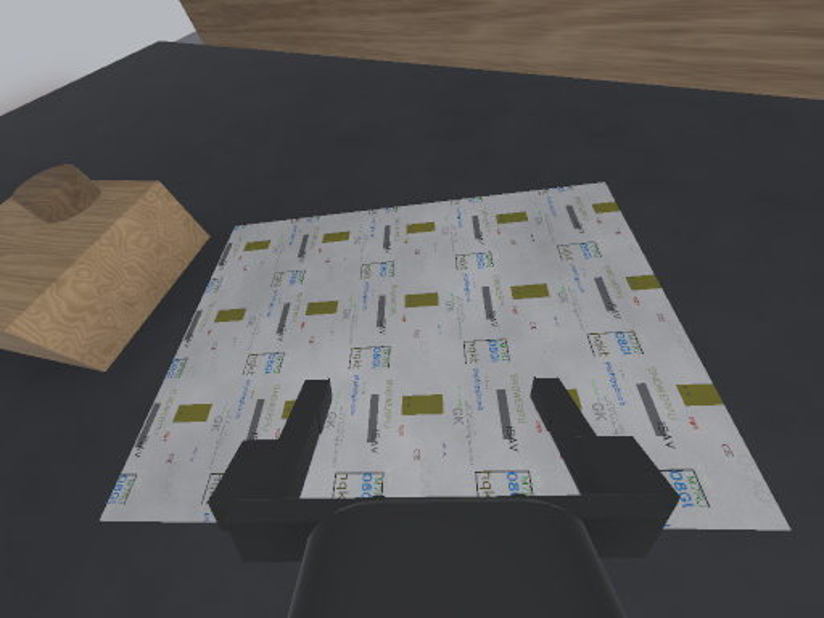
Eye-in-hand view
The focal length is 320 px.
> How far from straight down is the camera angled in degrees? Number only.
35
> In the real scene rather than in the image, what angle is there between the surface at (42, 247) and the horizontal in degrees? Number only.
0
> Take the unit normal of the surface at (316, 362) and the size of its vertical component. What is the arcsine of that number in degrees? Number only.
90
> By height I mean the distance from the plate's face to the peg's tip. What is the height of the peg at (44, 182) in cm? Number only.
1.7
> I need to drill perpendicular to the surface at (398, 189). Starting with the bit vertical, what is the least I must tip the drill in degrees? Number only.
0
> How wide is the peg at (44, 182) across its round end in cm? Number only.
4.0
